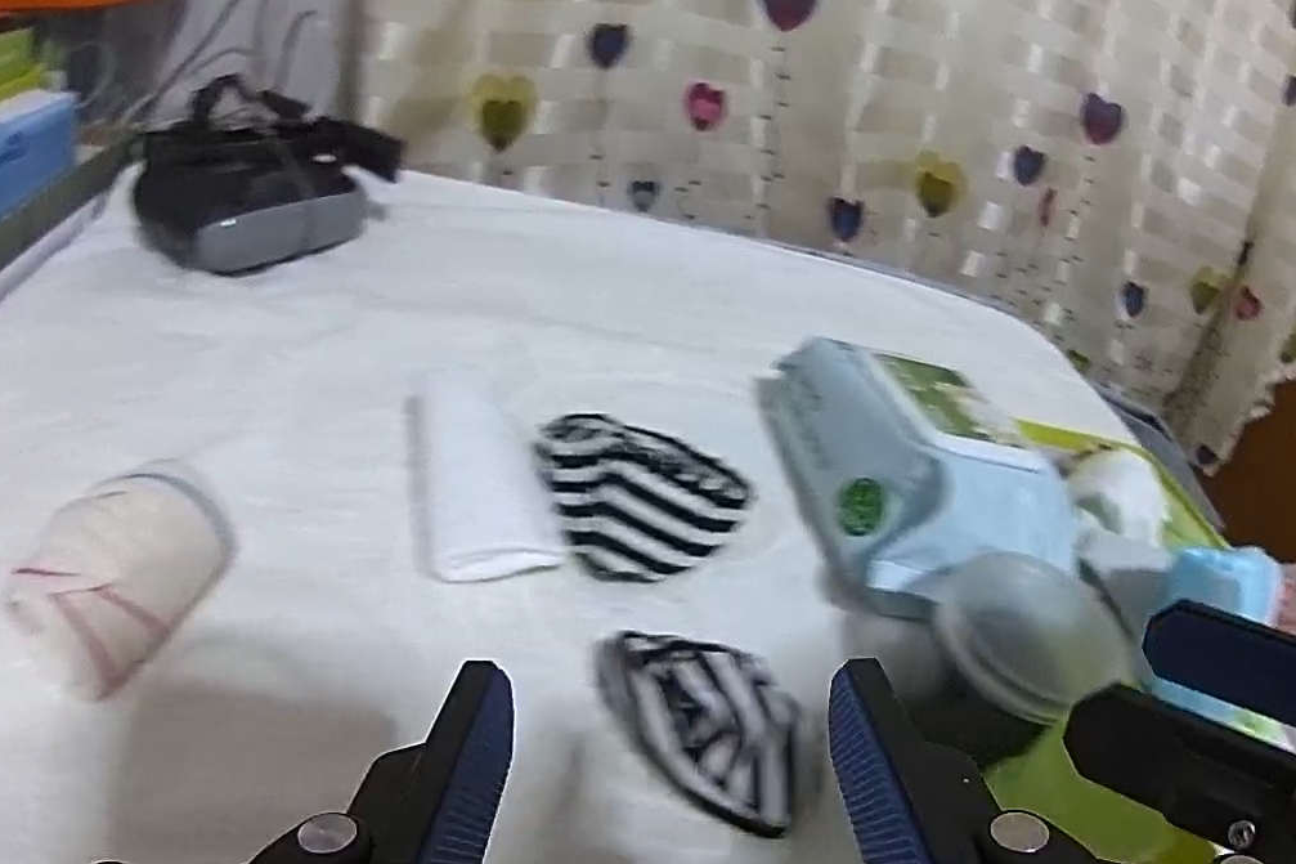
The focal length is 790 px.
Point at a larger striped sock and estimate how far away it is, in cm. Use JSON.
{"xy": [644, 495], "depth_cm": 27.1}
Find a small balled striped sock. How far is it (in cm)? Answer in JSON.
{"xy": [708, 733], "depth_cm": 21.6}
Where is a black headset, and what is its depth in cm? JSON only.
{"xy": [245, 205], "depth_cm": 37.0}
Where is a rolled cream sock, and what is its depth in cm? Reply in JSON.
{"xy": [116, 578], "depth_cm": 18.0}
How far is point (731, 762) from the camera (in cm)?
21.3
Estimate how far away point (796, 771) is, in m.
0.217
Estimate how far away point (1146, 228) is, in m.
0.843
